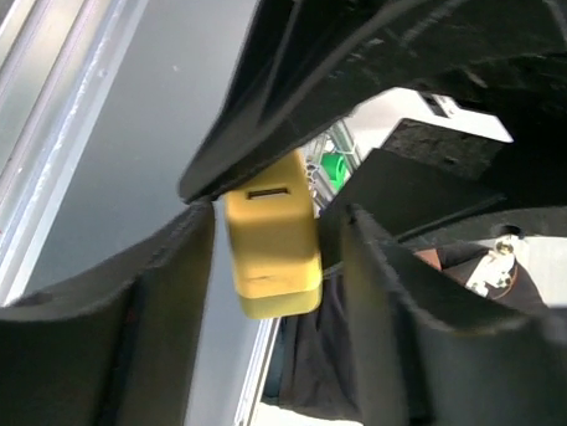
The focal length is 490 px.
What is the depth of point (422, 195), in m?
0.160
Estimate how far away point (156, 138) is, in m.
0.405
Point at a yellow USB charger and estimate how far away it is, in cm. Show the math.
Pixel: (278, 275)
Endpoints: (231, 241), (316, 229)
Size in the image = √((316 − 231)² + (241 − 229)²) = 86 px
Physical size ≈ 2.4 cm
Distance from the camera = focal length × physical size ÷ size in the image = 490 × 2.4 ÷ 86 = 13.7 cm
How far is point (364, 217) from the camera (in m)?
0.126
